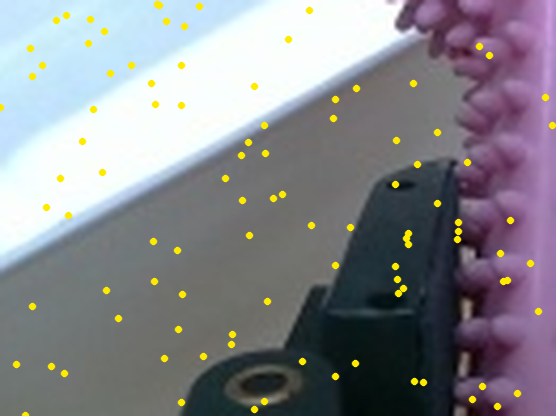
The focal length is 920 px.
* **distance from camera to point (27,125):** 0.334 m.
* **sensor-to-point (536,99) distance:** 0.086 m.
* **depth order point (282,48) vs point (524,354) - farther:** Point (282,48).
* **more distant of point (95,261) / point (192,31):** Point (192,31).
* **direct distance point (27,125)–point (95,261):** 0.184 m.
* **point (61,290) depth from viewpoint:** 0.164 m.
